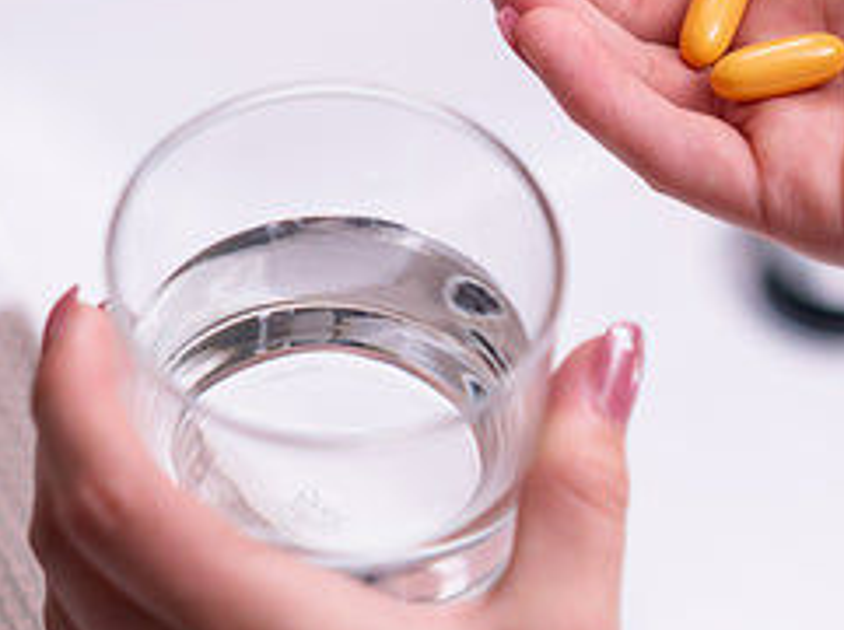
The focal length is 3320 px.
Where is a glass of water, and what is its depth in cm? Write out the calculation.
Pixel: (341, 327)
Edges: (246, 96), (460, 596)
Apparent size = sqrt((460 - 246)^2 + (596 - 96)^2) = 544 px
Real size: about 10.3 cm
Depth = focal length * real size / apparent size = 3320 * 10.3 / 544 = 62.9 cm
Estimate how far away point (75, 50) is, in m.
0.85
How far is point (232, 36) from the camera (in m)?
0.86
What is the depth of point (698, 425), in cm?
86.4
